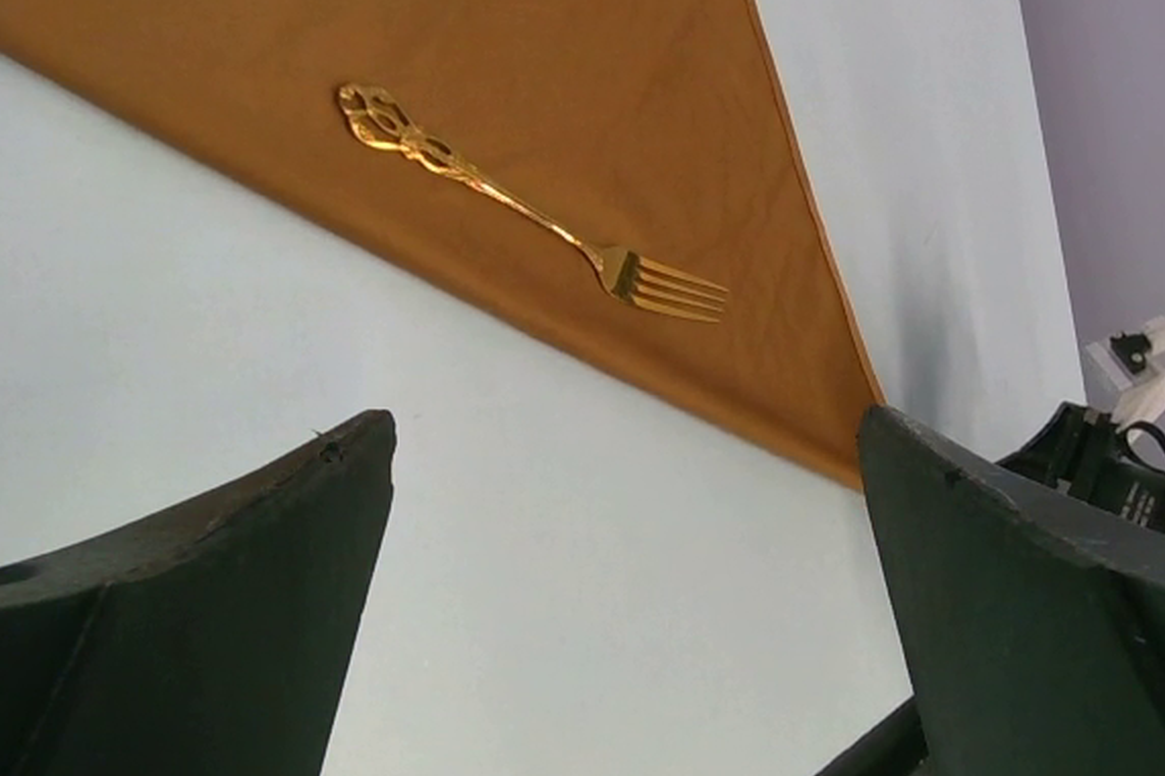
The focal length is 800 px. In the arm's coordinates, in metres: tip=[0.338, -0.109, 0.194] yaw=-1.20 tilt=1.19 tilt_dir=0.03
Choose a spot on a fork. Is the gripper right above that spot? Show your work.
Fork: pixel (642, 284)
Going straight down, the gripper lands at: (310, 453)
Gap right in the image: about 0.159 m
Gap up in the image: about 0.087 m
Image right, in the arm's axes = (cos(yaw), sin(yaw)) = (cos(-1.20), sin(-1.20)) = (0.362, -0.932)
Image up, in the arm's axes = (-sin(yaw), cos(yaw)) = (0.932, 0.362)
Move = gap right * image right + gap up * image up = 0.159 * (0.362, -0.932) + 0.087 * (0.932, 0.362) = (0.139, -0.117) m
Target = tip + move = (0.338, -0.109) + (0.139, -0.117) = (0.477, -0.226) m
Length of the move = sqrt(0.139^2 + (-0.117)^2) = 0.182 m
Lined up (within 0.02 m)? 0.182 >= 0.02, so no
